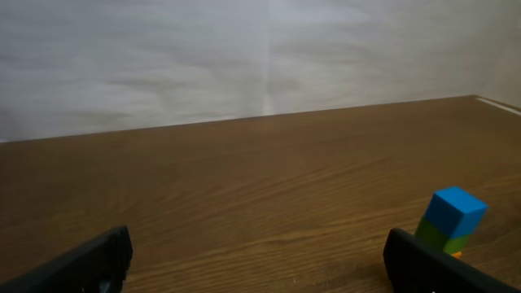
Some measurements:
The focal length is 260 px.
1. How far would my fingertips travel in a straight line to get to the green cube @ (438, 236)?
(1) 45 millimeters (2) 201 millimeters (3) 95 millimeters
(2)
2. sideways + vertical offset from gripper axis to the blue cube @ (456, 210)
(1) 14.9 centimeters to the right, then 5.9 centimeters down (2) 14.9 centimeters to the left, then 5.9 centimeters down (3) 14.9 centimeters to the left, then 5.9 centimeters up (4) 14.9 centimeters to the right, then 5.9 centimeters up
(1)
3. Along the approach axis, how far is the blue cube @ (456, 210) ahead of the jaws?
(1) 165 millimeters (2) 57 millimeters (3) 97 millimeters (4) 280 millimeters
(3)
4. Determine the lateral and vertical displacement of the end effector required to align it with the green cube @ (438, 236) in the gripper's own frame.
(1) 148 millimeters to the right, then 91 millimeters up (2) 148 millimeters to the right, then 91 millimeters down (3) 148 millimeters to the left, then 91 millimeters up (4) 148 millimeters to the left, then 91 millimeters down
(2)
